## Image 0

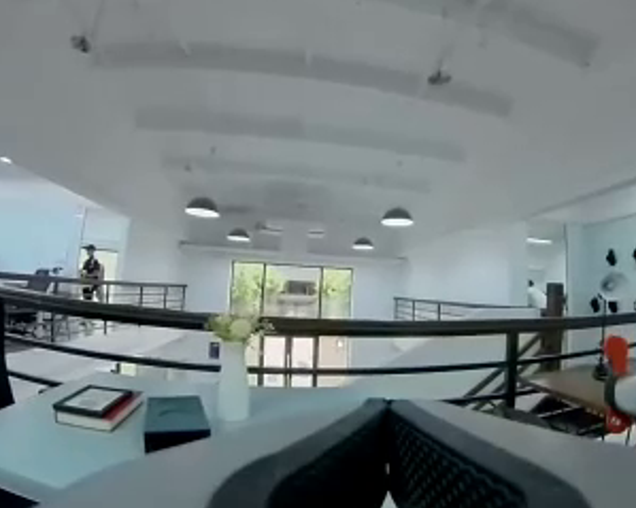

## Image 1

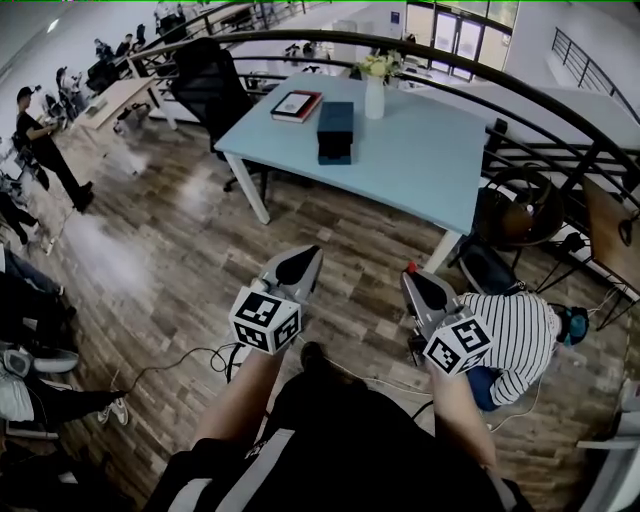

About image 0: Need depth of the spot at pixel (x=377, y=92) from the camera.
3.85 m

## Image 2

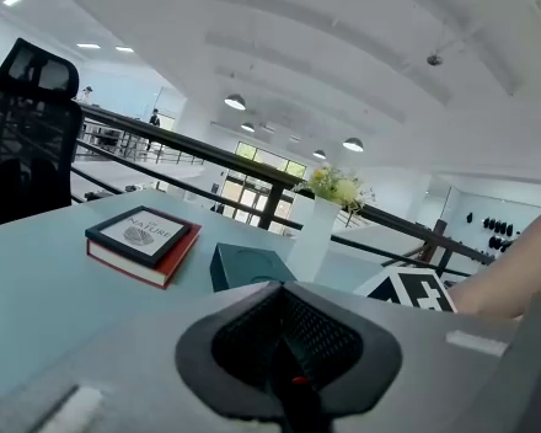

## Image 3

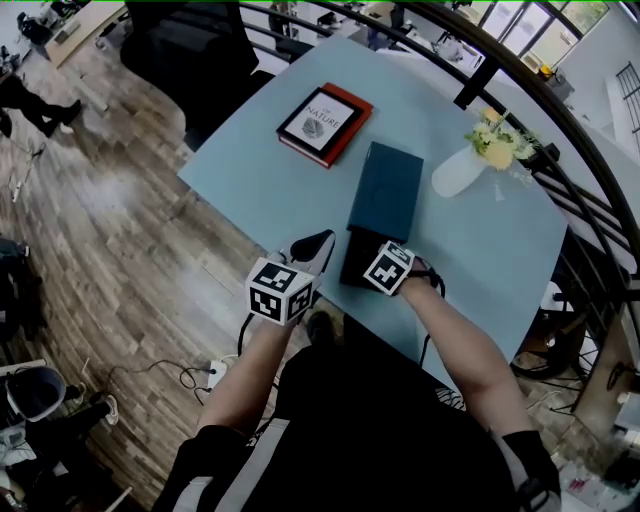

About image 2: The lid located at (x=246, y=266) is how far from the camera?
0.36 m

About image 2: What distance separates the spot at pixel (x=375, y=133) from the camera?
4.98 m

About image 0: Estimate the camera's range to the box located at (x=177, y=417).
0.74 m

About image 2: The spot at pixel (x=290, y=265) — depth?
0.50 m

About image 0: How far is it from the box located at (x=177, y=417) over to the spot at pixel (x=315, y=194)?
6.16 m

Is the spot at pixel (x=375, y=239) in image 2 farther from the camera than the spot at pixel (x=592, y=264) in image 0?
no

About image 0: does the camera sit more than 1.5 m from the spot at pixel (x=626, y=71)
yes

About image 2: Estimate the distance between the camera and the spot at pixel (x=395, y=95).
3.06 m

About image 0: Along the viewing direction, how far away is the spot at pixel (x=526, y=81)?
3.00 m

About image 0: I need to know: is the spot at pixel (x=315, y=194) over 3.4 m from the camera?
yes

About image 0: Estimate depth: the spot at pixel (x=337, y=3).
2.61 m

